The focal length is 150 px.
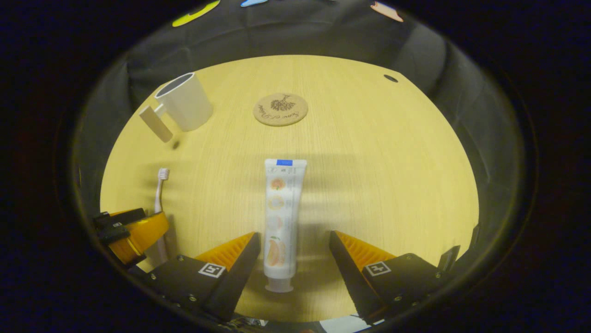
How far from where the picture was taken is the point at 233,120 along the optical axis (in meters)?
0.22

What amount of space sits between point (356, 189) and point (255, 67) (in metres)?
0.45

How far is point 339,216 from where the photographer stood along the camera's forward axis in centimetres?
15.9

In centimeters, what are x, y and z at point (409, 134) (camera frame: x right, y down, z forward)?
(22.1, -7.9, 21.8)

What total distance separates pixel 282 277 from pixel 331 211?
0.331 ft

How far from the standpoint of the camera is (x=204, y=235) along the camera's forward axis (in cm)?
14.4

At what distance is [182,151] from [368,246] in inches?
11.81

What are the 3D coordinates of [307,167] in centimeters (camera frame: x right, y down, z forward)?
(1.5, -0.4, 18.5)

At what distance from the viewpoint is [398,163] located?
0.622 ft

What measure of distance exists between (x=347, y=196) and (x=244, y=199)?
124mm

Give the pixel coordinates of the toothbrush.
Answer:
[160,185]

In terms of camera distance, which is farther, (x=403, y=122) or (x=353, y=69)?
(x=353, y=69)

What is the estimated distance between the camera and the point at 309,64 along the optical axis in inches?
13.20

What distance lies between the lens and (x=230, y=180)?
0.18 metres

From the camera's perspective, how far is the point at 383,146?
203mm

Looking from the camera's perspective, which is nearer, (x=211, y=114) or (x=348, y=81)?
(x=211, y=114)

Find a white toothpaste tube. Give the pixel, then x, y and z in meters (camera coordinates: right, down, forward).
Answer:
[280,217], at (-0.016, 0.056, 0.146)

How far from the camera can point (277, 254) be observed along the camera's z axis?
0.405ft

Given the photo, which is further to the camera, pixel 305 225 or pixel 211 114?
pixel 211 114
